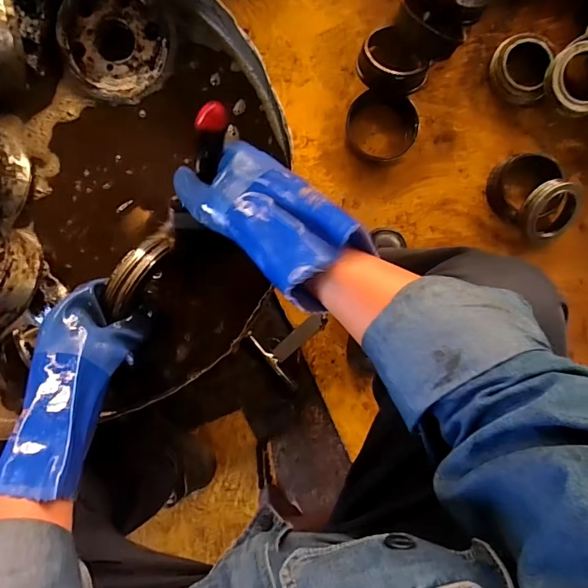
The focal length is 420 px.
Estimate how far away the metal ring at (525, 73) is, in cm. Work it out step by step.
Opposite edges: (522, 32), (522, 106)
Physical span: about 12.6 cm
Apparent span = 106 - 32 = 74 px
Distance = focal length * physical span / apparent span = 420 * 12.6 / 74 = 71.5 cm
